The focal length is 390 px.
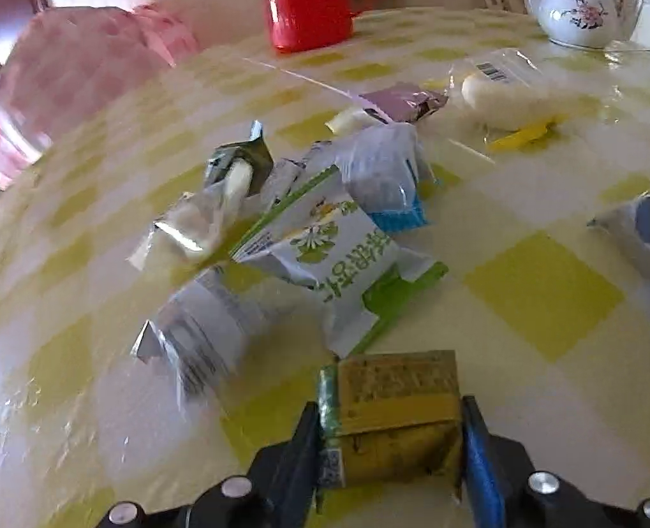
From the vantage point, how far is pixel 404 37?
0.535 m

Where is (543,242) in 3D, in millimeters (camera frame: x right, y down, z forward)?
(103, -13, 168)

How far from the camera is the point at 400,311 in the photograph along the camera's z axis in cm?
15.5

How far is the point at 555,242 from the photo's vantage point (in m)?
0.166

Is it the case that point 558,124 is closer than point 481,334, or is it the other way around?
point 481,334

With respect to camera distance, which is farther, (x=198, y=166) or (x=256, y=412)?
(x=198, y=166)

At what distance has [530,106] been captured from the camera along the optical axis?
228mm

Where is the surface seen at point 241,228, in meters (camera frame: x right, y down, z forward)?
(-0.044, -0.019, 0.202)

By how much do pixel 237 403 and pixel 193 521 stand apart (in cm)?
7.9

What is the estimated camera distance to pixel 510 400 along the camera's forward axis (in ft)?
0.384

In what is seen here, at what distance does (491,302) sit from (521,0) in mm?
1357

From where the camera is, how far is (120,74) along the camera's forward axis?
943 millimetres

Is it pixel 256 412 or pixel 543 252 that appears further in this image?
pixel 543 252

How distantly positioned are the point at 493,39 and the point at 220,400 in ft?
1.925

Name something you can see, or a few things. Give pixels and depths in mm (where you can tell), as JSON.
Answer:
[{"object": "checked desk", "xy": [546, 292], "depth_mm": 146}, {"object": "white teapot", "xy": [585, 2]}, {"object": "silver bag", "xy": [202, 330], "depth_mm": 137}, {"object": "blue-edged clear bag", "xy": [387, 183]}, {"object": "gold snack packet", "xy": [393, 413], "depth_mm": 100}]

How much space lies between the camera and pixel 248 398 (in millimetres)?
141

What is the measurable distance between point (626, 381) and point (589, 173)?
15.1 cm

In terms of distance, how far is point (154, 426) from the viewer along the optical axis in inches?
5.52
